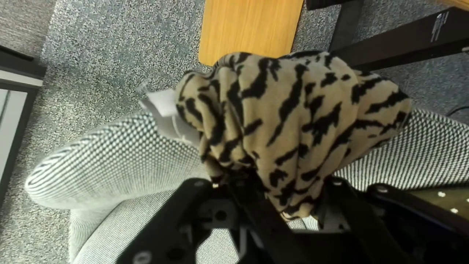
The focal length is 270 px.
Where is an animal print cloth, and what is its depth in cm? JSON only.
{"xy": [290, 110], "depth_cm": 10.6}
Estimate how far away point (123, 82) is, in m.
0.93
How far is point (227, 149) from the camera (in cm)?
11.1
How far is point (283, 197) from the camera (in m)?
0.12
